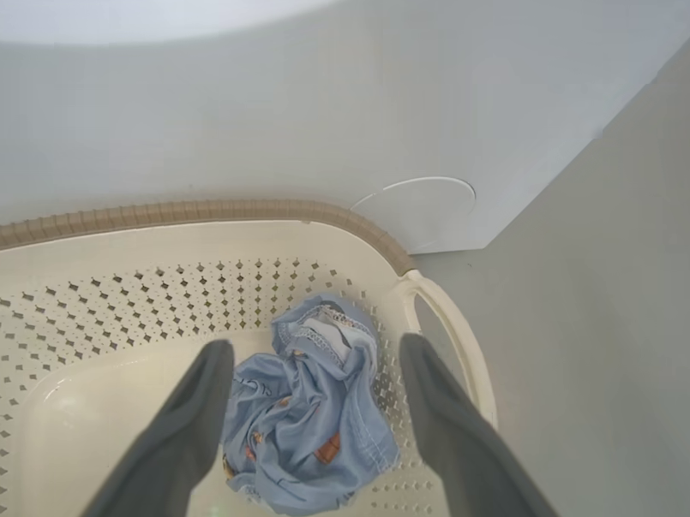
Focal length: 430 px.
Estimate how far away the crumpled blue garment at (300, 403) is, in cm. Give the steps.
Actual size ≈ 11.5 cm
Opposite edges: (283, 313), (322, 512)
Size in the image = √((322 - 283)² + (512 - 313)²) = 203 px
Distance from the camera = focal length · actual size / size in the image = 430 · 11.5 / 203 = 24.4 cm
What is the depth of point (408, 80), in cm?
20.1
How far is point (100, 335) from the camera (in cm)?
29.4
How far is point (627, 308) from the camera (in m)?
0.42
